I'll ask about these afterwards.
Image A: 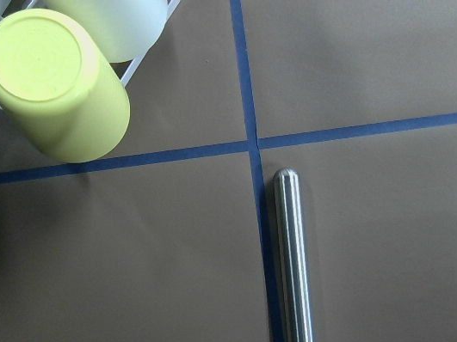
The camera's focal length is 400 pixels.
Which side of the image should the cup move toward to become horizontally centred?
Right

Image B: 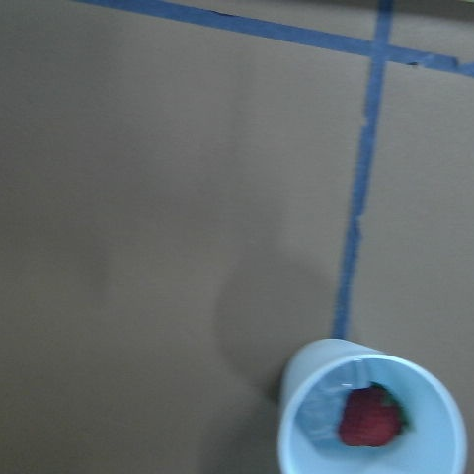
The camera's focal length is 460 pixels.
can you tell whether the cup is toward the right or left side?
Right

